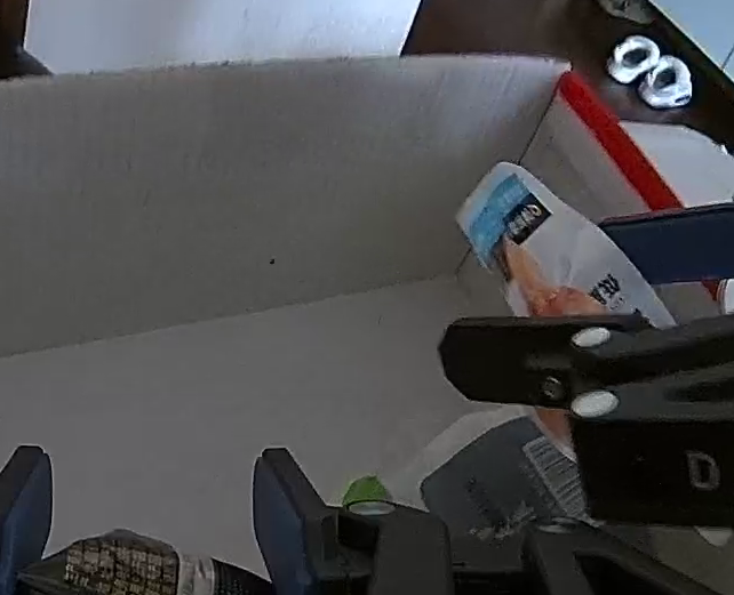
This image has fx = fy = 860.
> What's the distance to the surface at <214, 199> from the camera position?
Options: 162 mm | 249 mm
249 mm
> What's the distance to the surface at <375, 435> from the camera position?
Options: 628 mm | 291 mm | 428 mm
291 mm
> What's the distance to the surface at <74, 120> from the camera position?
Options: 79 mm | 201 mm | 126 mm
201 mm
> What's the distance to the surface at <87, 179> from the camera position?
Options: 218 mm | 139 mm | 342 mm
218 mm
> What's the distance to the surface at <389, 6> from the camera position?
Options: 1236 mm | 671 mm
1236 mm
> What's the distance to the surface at <255, 219> from the camera position?
Options: 266 mm | 134 mm | 526 mm | 1042 mm
266 mm
> Tell me the distance between the surface at <214, 199> and the surface at <234, 134>.
Options: 48 mm | 24 mm | 6 mm | 12 mm
24 mm
